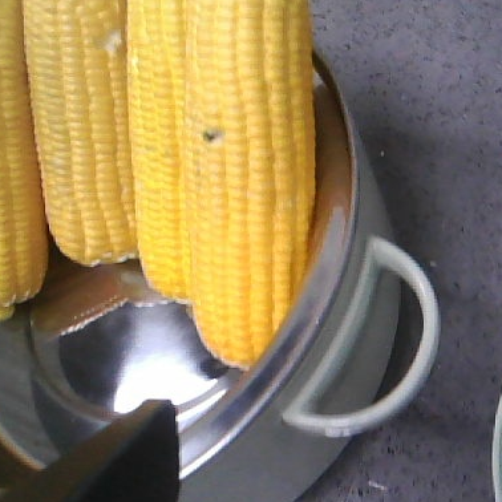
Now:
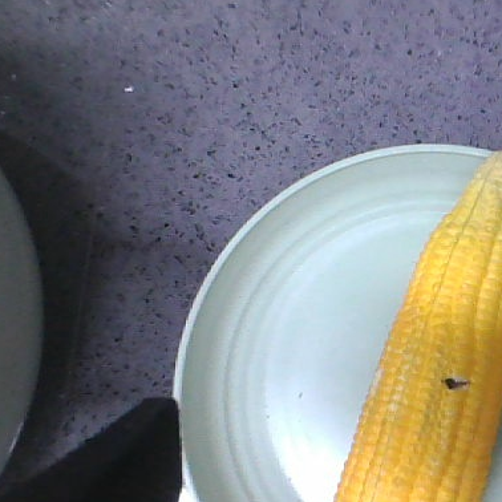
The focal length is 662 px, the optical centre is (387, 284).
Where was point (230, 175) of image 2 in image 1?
out of view
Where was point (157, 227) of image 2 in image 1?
[474, 287]
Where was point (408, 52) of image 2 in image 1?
out of view
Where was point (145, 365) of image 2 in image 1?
[448, 395]
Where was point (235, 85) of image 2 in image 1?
out of view
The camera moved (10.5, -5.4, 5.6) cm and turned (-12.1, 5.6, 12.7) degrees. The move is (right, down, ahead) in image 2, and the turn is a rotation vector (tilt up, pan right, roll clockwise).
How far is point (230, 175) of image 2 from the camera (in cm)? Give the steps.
In image 1: out of view, so can't triangulate
Estimated depth ≈ 29.7 cm
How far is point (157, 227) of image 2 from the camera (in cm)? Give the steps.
In image 1: (474, 287)
Lens distortion: small
Corrected for the turn = (474, 287) rotated by (12.1, -5.6, -12.7) degrees = (393, 134)
Parallax in x = 393 - 157 = 236 px
Pixels from centre = 393 - 387 = 6 px
Depth = (focal length * move right - pixels from centre * move ahead) / parallax = (662 * 10.5 - 6 * 5.6) / 236 = (6951 - 33.6) / 236 = 6917.4 / 236 = 29.3 cm
